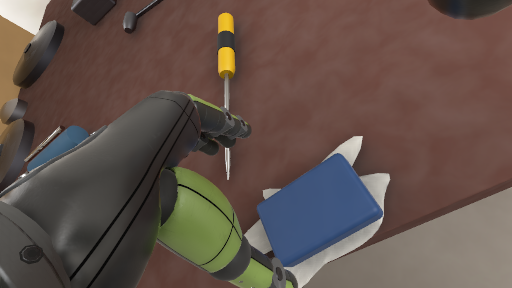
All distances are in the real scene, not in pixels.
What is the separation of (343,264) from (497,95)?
89.9 cm

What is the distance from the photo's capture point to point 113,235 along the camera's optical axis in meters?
0.070

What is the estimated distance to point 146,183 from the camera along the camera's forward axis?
0.084 meters

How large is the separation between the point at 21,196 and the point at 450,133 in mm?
320

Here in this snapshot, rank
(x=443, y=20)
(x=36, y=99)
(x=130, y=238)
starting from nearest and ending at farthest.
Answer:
1. (x=130, y=238)
2. (x=443, y=20)
3. (x=36, y=99)

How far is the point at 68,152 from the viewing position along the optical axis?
0.085 metres

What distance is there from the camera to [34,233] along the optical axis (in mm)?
60

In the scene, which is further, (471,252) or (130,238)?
(471,252)

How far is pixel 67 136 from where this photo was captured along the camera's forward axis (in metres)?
0.648

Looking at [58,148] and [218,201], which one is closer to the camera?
[218,201]

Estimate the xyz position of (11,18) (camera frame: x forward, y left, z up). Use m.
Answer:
(1.971, 1.800, 0.924)

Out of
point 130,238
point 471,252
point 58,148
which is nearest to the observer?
point 130,238

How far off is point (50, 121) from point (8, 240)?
3.526 ft

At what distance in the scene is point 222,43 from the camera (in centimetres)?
47.3

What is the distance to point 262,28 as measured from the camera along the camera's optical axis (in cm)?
48.0

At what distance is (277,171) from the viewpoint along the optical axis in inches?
13.98

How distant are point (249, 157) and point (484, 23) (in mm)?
310

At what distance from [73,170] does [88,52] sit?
1.089 meters

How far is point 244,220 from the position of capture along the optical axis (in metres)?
0.355

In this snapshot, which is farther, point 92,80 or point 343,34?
point 92,80

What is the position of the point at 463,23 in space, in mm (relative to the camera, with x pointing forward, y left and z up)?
(296, -229, 133)

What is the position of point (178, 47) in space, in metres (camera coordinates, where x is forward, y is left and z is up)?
(0.619, 0.179, 0.223)

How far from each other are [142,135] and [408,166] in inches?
10.47
